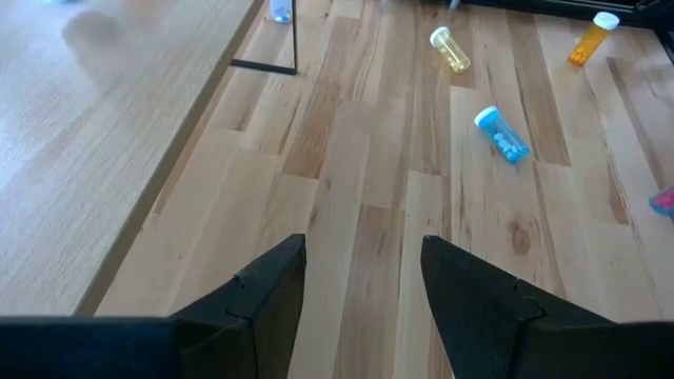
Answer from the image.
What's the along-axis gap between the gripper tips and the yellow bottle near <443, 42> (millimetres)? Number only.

394

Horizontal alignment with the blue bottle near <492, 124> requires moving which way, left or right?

right

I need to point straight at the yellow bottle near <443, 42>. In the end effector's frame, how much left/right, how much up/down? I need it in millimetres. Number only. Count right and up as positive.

127, 89

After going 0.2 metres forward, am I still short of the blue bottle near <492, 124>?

yes

